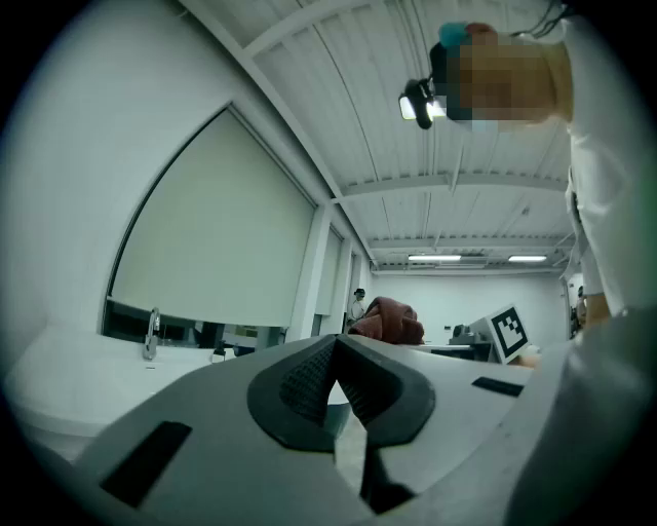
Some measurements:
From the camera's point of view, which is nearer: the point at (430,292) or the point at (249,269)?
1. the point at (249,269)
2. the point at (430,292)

1

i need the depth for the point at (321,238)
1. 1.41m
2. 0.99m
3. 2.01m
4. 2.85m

3

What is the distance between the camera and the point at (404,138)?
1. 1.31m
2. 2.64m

1

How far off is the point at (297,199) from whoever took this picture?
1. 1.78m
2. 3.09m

1

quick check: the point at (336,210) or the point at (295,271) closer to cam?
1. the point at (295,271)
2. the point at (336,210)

1

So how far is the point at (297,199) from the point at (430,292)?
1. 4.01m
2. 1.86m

1

